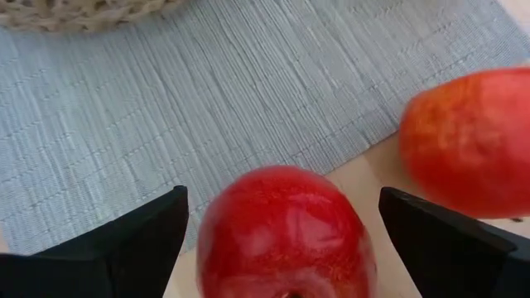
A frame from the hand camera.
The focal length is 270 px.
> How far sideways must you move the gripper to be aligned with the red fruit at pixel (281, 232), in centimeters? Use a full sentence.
The arm's lateral step to align the jaws with the red fruit at pixel (281, 232) is 0.5cm to the left.
